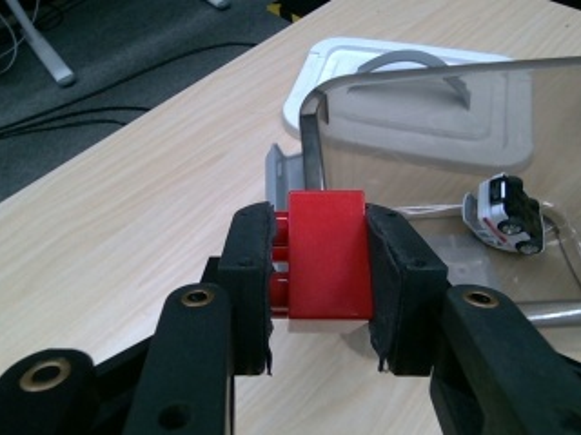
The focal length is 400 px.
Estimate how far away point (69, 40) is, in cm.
171.4
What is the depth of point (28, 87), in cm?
154.5
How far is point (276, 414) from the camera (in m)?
0.262
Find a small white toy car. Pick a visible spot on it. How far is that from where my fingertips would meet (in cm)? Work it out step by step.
Where the fingertips would meet: pixel (314, 243), depth ≈ 11.4 cm
Small white toy car: pixel (502, 212), depth ≈ 26.9 cm
Forward = object depth - fingertip depth = 26.9 - 11.4 = 15.5 cm
Right of the fingertips ≈ 14.2 cm
Down from the fingertips ≈ -1.1 cm
Total distance = sqrt(forward^2 + right^2 + down^2) = sqrt(15.5^2 + 14.2^2 + (-1.1)^2) = 21.0 cm
